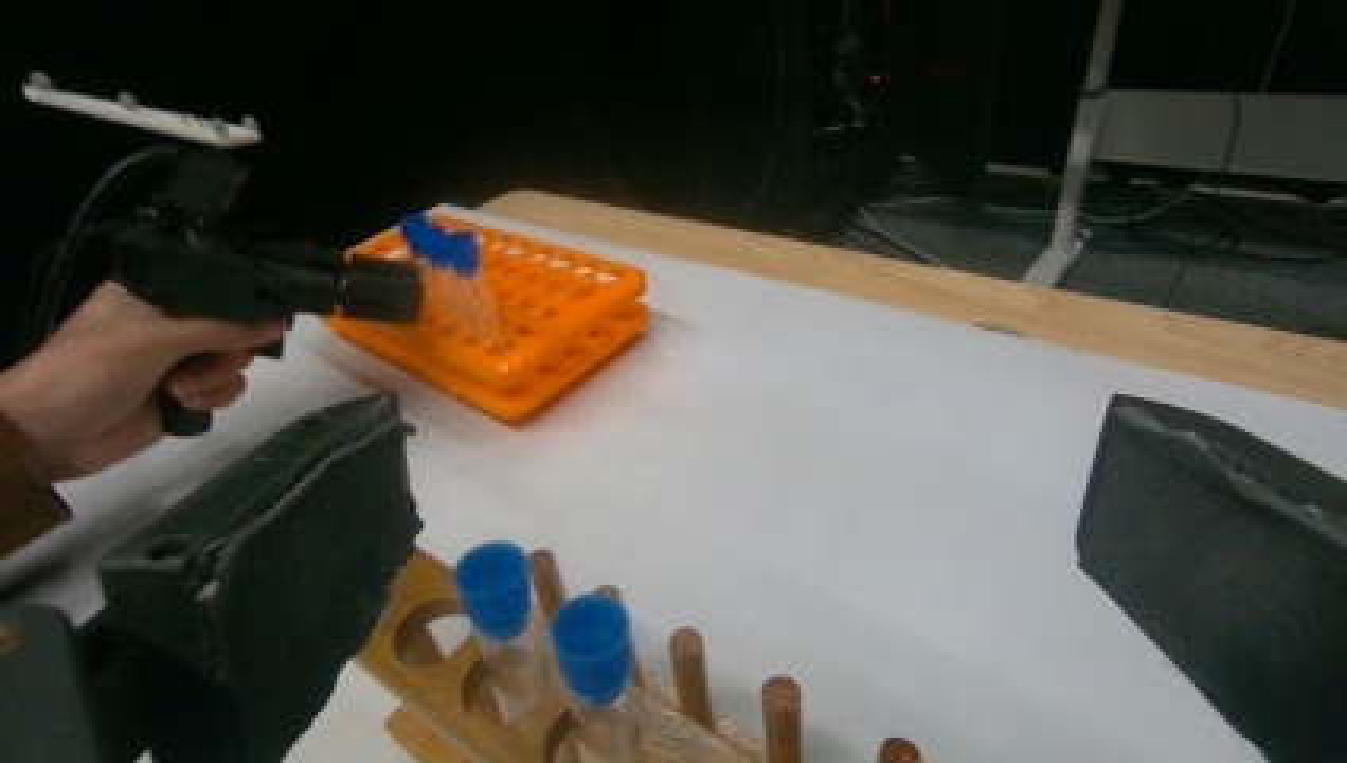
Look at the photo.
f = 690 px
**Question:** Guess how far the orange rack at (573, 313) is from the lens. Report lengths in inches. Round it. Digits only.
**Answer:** 16

